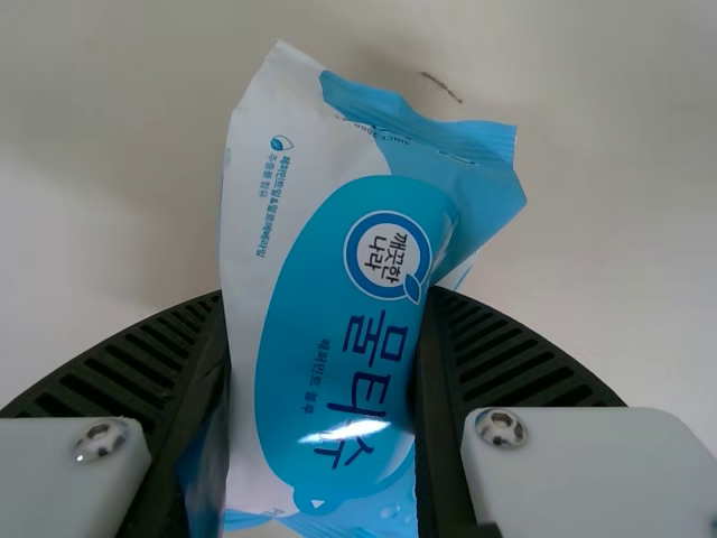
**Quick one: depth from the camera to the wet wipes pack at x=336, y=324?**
10 cm

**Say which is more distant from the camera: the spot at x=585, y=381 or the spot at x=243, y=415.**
The spot at x=243, y=415

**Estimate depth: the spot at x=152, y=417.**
8 cm

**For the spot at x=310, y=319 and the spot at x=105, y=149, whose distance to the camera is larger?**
The spot at x=105, y=149

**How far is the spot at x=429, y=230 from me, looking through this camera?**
11 cm

